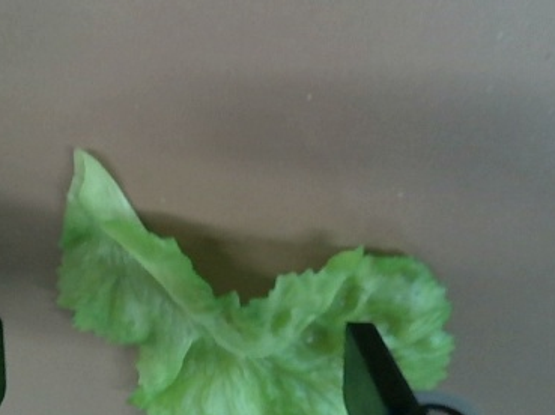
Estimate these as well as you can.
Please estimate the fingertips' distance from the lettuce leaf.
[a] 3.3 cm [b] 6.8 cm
b

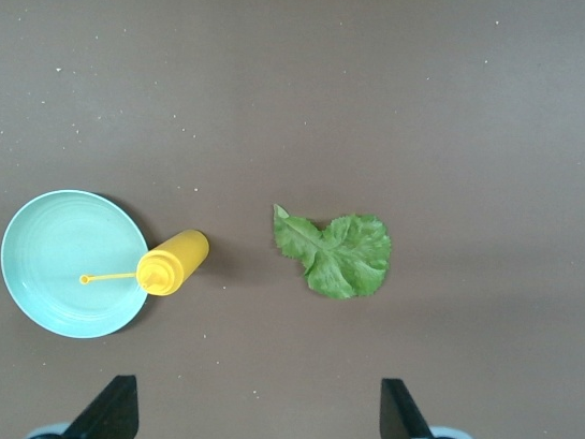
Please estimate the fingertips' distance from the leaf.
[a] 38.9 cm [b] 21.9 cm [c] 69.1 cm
a

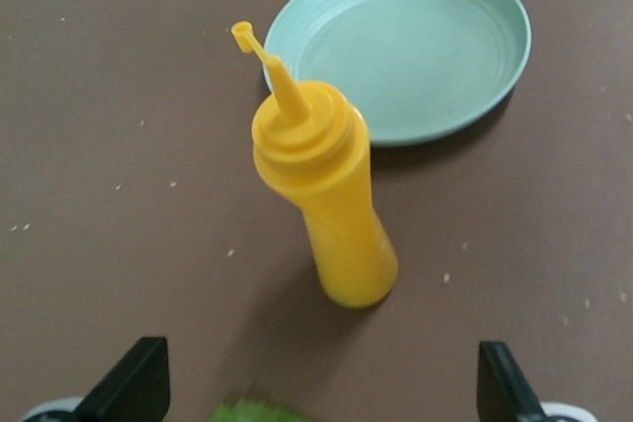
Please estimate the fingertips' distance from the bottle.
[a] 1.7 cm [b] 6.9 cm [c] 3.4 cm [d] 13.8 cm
b

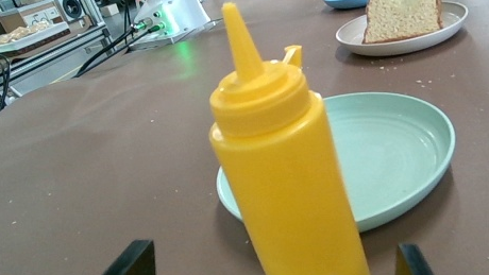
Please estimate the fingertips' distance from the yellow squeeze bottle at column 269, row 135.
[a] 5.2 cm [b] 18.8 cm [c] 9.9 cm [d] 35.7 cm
a

